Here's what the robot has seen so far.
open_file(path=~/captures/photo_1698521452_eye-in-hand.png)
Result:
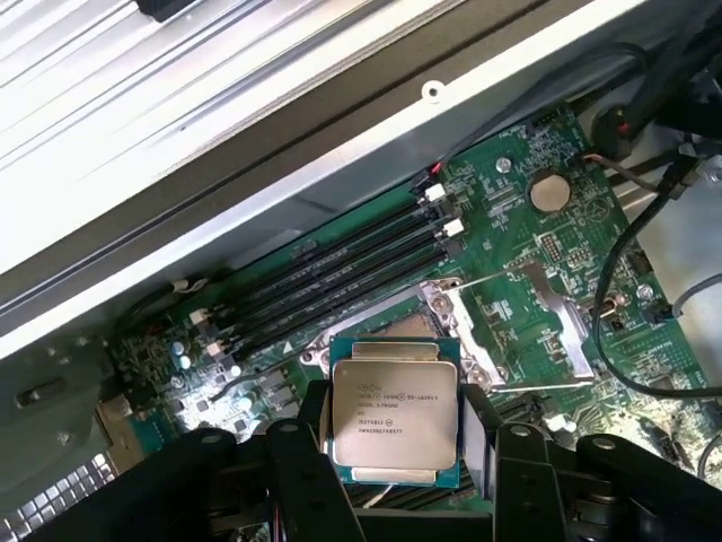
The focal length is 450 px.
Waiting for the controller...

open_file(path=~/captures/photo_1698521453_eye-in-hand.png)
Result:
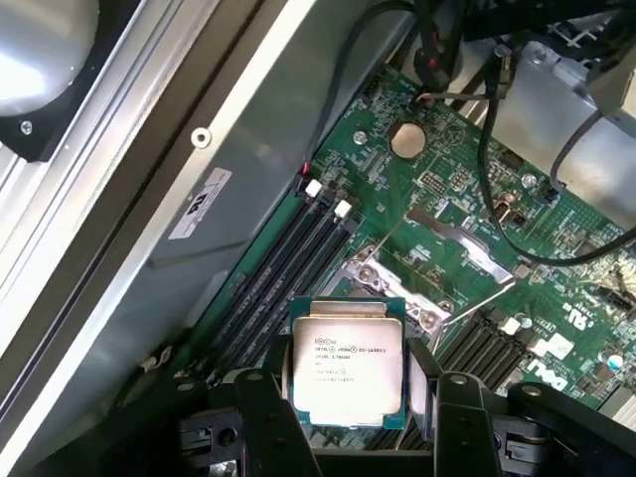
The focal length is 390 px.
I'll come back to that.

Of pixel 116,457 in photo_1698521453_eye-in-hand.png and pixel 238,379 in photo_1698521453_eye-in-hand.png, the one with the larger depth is pixel 238,379 in photo_1698521453_eye-in-hand.png.
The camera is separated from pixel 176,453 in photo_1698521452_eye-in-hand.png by nine centimetres.
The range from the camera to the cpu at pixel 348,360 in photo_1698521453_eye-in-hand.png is fourteen centimetres.
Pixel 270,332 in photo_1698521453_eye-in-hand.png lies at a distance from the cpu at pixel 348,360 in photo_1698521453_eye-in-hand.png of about twelve centimetres.
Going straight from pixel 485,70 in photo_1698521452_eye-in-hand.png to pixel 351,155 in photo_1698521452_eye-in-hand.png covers three centimetres.
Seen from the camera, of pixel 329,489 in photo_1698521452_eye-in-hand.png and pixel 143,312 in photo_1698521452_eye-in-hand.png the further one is pixel 143,312 in photo_1698521452_eye-in-hand.png.
